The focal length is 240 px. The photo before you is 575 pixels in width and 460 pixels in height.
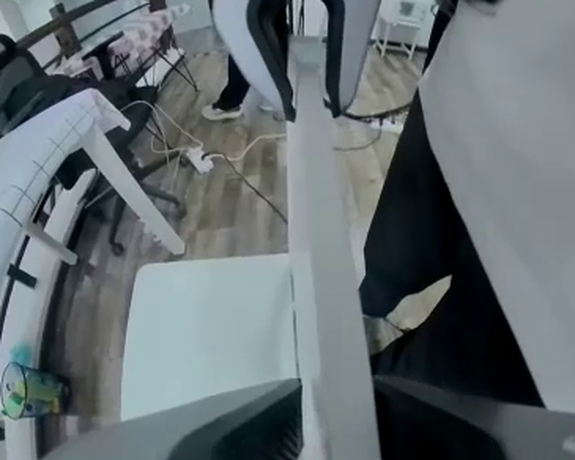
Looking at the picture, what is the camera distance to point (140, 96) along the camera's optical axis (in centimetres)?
99.6

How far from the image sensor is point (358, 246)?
3.505 feet

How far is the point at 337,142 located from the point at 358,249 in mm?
806

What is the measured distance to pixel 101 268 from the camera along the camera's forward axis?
1.136 metres

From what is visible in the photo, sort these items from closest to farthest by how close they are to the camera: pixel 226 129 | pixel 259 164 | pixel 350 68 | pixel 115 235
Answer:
pixel 350 68
pixel 115 235
pixel 259 164
pixel 226 129

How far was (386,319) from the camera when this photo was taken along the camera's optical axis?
2.834 ft

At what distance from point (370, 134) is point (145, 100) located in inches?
52.64

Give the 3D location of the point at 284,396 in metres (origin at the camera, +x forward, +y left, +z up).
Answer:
(0.084, 0.003, -0.068)

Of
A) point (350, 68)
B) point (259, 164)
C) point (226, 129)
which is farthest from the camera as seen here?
point (226, 129)

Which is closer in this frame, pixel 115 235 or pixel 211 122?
pixel 115 235

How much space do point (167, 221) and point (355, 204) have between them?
997 mm

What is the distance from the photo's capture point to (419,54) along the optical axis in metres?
2.625

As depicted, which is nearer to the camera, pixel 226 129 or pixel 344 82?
pixel 344 82

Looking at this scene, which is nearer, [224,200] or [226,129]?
[224,200]

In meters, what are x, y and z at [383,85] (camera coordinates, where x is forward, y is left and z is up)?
(1.998, -0.849, 1.385)

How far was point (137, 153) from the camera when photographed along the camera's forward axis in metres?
1.638

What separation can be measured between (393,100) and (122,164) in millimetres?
2026

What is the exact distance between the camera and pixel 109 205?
1.392m

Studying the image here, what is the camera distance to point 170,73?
8.144 ft

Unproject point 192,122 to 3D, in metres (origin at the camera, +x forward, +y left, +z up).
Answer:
(1.780, 0.735, 0.841)

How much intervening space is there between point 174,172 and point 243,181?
474 millimetres

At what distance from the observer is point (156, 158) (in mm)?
1564

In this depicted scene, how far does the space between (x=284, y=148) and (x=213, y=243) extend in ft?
2.470
